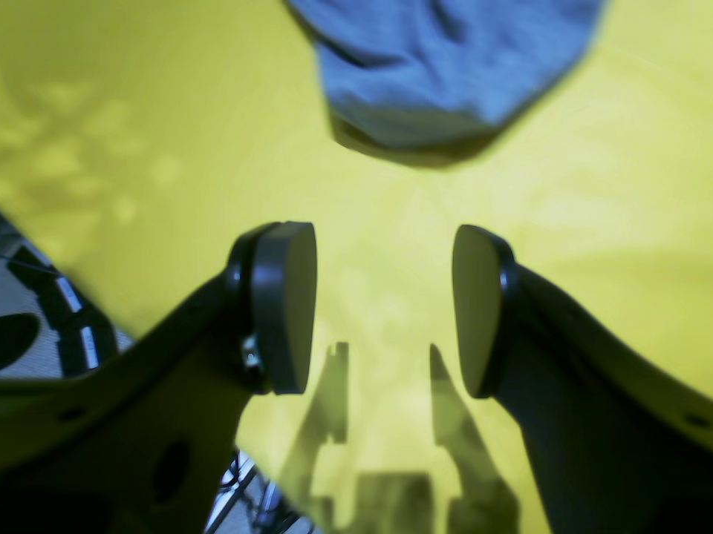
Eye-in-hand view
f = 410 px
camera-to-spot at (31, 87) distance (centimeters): 25.3
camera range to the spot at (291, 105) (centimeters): 24.2
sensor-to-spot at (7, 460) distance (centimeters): 4.6
